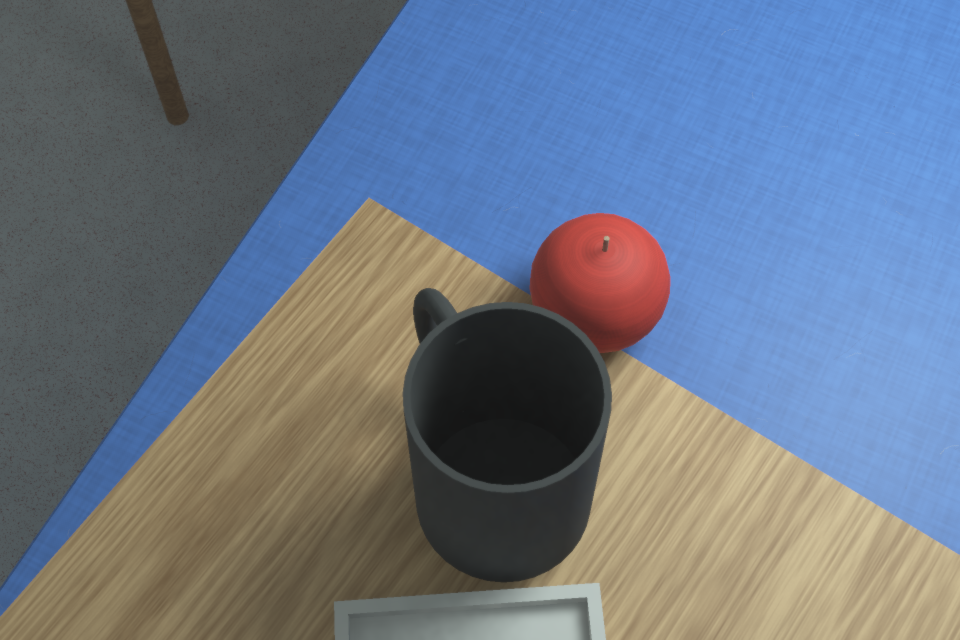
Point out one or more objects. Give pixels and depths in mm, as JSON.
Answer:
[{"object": "mug", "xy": [503, 429], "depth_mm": 633}]

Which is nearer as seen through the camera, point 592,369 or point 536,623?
point 592,369

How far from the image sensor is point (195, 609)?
597 millimetres

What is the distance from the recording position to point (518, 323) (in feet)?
1.80

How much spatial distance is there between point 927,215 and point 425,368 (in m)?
0.30

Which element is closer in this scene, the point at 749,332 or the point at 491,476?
the point at 491,476

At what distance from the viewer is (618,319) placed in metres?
0.61

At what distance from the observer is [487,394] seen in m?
0.61

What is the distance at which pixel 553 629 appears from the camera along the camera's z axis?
589mm

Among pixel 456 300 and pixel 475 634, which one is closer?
pixel 475 634

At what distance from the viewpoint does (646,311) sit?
61.6cm

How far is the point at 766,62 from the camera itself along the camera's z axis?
0.74m

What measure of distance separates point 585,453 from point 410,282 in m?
0.20

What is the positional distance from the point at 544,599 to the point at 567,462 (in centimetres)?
6.9

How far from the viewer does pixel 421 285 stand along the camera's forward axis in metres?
0.67

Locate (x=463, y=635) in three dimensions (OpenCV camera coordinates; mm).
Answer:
(-7, 139, 588)

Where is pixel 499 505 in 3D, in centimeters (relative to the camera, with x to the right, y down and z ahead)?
(0.8, 7.1, 51.4)

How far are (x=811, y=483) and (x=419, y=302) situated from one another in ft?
0.68
